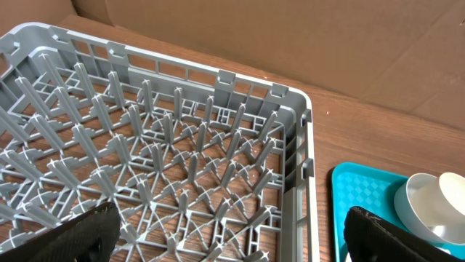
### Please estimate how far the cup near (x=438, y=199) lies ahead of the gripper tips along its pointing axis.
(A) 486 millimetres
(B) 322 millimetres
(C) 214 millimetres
C

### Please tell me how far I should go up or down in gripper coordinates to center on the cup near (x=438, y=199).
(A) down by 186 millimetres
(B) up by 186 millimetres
A

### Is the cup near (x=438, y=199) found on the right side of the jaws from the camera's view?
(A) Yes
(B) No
A

